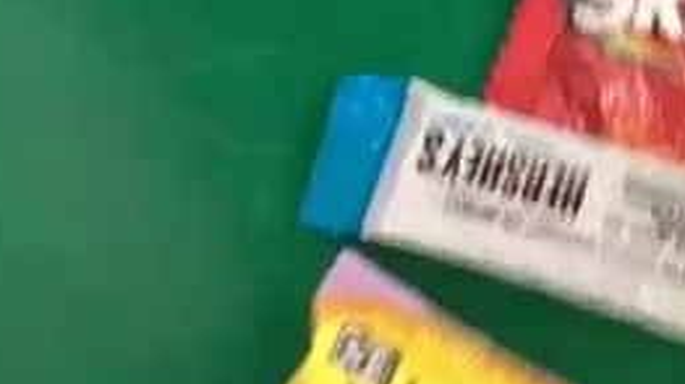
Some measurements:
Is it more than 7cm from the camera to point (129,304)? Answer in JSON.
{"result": true}
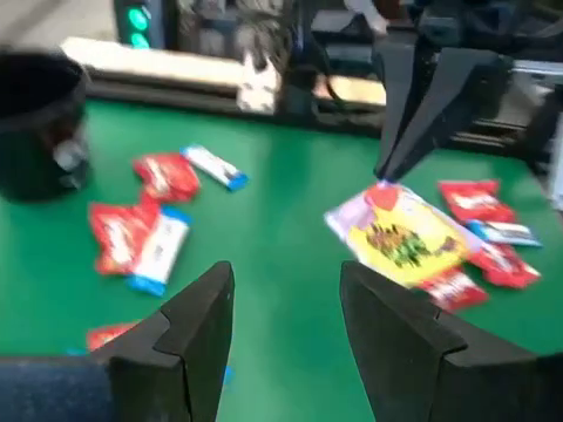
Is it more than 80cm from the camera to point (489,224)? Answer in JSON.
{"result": false}
